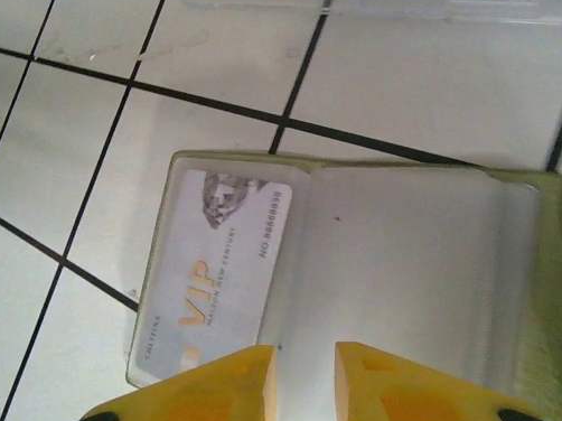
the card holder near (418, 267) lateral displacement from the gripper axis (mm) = 39 right
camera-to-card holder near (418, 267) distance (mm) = 146
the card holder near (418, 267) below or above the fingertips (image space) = above
